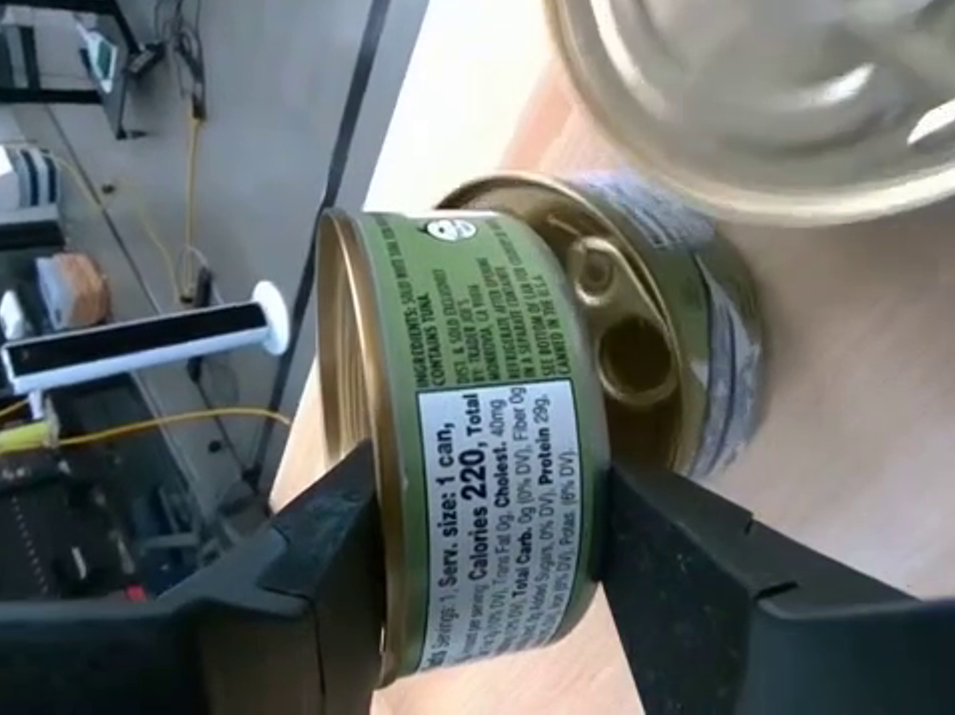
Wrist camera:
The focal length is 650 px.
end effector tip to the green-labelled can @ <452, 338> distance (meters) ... 0.03
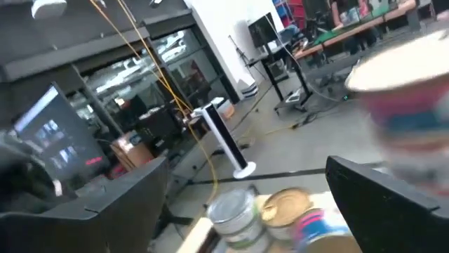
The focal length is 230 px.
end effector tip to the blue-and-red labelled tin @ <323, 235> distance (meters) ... 0.24
